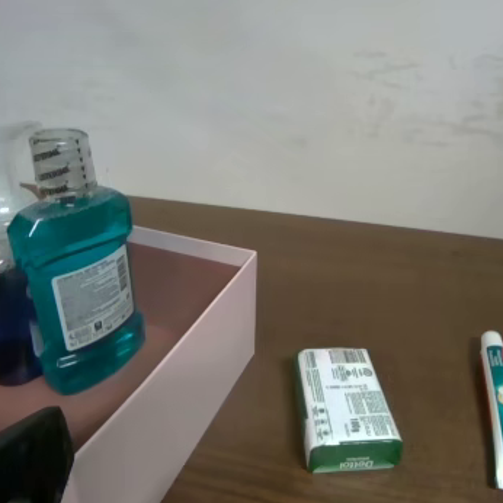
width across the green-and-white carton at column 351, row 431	5.3 cm
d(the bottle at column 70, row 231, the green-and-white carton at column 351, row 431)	20.5 cm
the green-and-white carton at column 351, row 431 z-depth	28.1 cm
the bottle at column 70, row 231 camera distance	27.9 cm
